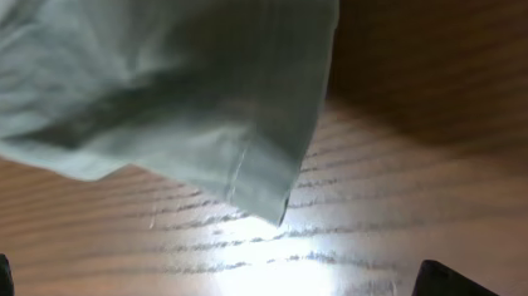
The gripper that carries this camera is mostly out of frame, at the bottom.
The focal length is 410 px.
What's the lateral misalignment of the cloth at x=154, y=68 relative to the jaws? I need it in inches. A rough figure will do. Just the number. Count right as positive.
-1

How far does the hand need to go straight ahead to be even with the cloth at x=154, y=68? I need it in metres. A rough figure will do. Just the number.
0.08

